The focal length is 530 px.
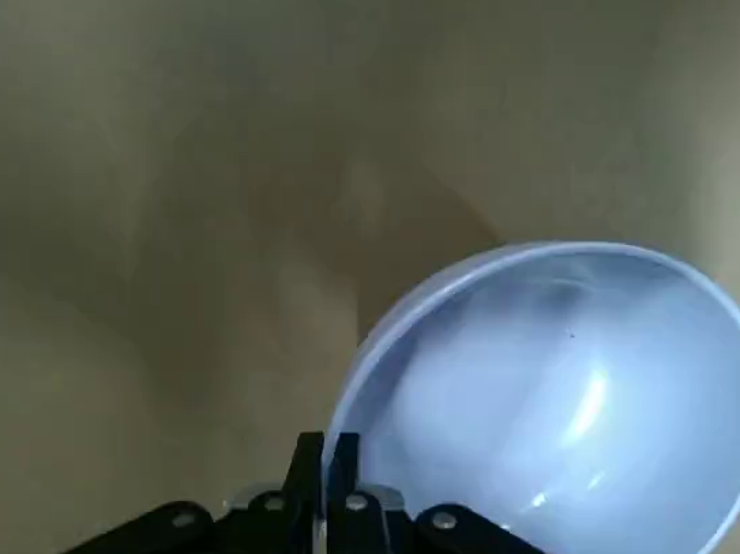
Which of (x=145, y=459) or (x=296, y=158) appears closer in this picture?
(x=296, y=158)

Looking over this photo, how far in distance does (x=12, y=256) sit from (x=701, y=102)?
0.253m

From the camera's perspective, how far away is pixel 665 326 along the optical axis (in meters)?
0.158

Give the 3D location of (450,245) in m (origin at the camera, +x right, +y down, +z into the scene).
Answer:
(0.030, -0.012, 0.202)

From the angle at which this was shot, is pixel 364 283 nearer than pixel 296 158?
No

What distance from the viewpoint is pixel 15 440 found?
19.2cm

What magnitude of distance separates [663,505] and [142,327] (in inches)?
7.28

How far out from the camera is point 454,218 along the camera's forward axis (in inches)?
7.84

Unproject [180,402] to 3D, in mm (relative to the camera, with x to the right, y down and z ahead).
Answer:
(-73, 48, 201)

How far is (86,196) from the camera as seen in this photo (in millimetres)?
169

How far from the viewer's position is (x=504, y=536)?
3.80 inches

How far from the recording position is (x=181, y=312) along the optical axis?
0.620ft

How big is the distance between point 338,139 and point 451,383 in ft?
0.297

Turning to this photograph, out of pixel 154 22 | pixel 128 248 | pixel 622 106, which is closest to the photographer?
pixel 154 22

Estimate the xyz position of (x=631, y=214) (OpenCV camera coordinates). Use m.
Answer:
(0.105, -0.025, 0.214)

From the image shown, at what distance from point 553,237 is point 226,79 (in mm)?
134

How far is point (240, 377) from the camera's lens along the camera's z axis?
20.3cm

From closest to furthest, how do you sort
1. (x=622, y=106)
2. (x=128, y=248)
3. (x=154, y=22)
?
(x=154, y=22), (x=128, y=248), (x=622, y=106)

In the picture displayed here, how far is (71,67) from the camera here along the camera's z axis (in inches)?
6.16

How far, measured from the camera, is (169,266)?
183mm

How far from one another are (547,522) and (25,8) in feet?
0.747

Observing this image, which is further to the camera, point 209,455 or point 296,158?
point 209,455
